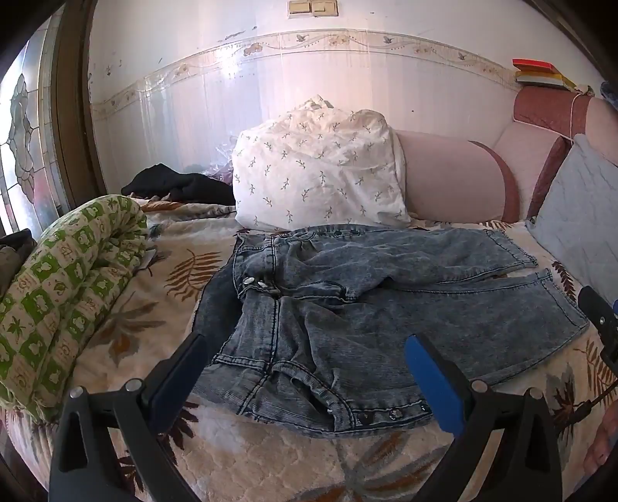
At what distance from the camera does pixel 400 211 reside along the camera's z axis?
0.43m

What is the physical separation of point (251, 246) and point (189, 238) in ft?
0.61

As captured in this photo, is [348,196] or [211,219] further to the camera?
[211,219]

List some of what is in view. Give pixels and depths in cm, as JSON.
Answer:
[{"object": "white pillow", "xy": [317, 170], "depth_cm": 44.0}, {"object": "jeans", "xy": [386, 309], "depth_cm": 29.5}]

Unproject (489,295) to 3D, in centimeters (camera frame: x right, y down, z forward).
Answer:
(29.1, 4.8, 29.0)

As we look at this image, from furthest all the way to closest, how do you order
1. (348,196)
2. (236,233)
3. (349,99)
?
1. (349,99)
2. (236,233)
3. (348,196)

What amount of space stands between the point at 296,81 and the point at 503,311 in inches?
33.26

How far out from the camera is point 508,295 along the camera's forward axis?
282 mm

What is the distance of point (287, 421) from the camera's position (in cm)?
15.9

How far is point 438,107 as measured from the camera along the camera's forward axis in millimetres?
607

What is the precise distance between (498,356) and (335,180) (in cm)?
40.6

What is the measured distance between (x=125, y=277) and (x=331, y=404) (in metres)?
0.41

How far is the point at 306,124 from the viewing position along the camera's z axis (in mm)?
493

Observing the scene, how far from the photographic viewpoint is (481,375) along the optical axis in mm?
182

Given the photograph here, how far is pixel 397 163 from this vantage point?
49.0 centimetres

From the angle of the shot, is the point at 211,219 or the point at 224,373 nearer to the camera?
the point at 224,373

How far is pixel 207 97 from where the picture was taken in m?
0.66

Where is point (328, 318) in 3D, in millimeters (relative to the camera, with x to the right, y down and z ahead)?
(27, 62, 271)
